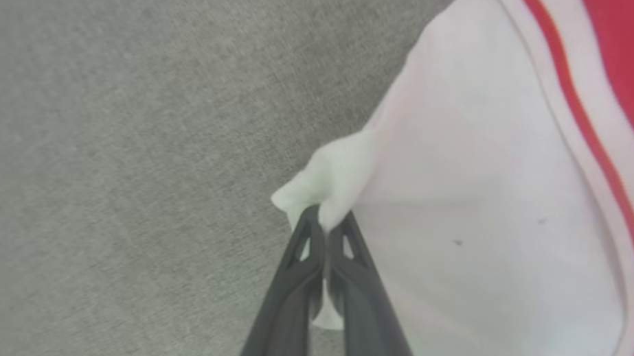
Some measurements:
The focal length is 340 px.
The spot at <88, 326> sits 158 millimeters from the camera.
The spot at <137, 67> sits 136 millimeters from the camera.
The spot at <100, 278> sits 151 millimeters from the camera.
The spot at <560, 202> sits 110 millimeters from the camera.
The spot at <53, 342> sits 165 millimeters from the camera.
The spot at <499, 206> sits 114 millimeters from the camera.
